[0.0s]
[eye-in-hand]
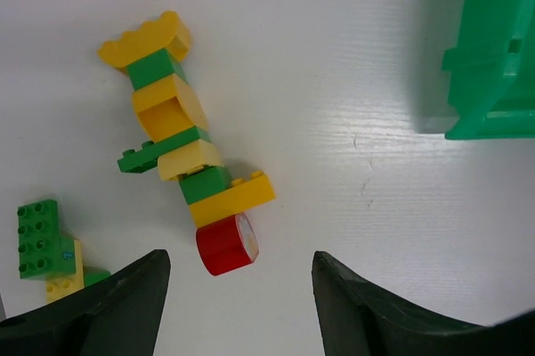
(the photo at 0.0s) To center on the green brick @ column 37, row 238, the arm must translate left.
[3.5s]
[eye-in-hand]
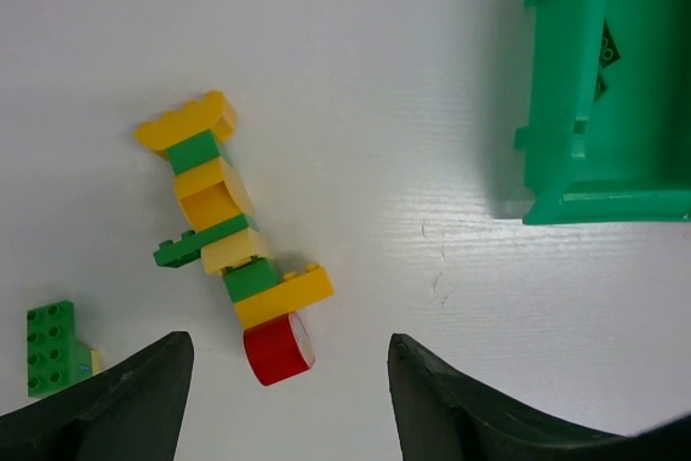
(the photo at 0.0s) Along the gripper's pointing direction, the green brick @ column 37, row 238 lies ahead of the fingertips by 9cm.
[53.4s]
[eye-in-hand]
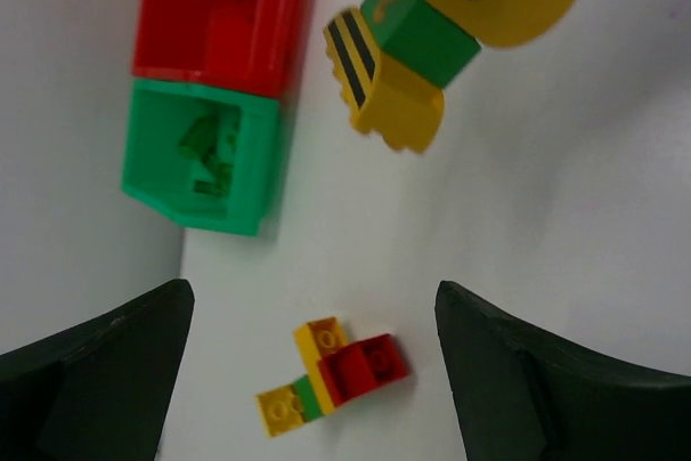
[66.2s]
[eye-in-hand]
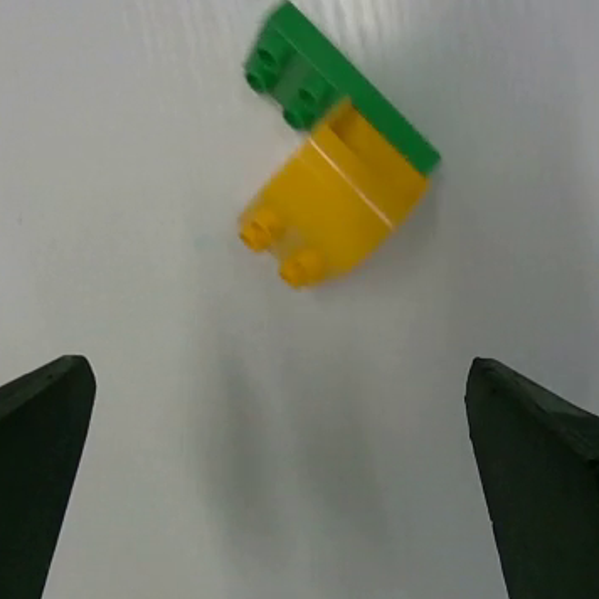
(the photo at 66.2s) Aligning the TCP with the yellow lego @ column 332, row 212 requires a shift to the right.
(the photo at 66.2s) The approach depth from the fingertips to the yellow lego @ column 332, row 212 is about 4cm.
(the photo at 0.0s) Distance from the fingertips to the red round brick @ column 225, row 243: 10cm.
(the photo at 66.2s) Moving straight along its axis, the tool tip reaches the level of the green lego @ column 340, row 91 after 8cm.
